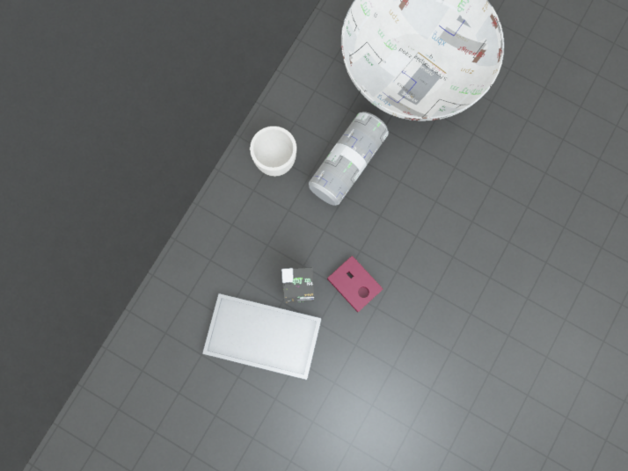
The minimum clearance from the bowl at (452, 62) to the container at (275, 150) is 11.2 cm.
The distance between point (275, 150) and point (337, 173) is 11.1 cm.
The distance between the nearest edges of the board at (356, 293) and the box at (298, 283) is 2.1 cm.
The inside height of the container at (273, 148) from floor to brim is 3.6 cm.
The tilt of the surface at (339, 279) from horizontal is 0 deg.
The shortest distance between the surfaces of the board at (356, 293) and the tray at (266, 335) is 4.4 cm.
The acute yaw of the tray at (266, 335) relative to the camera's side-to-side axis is 14 deg.
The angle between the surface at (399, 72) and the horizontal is 0 deg.
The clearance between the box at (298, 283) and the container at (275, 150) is 14.7 cm.
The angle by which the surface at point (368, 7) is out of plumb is 35 deg.
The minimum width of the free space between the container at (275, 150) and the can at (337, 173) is 3.5 cm.
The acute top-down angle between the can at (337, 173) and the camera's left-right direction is 55 deg.
